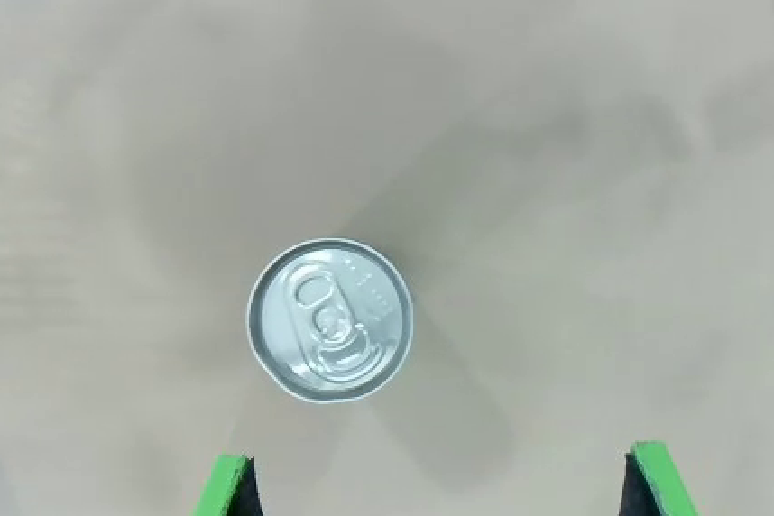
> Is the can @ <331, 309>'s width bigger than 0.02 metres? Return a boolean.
true
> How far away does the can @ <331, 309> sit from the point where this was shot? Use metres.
0.200 metres
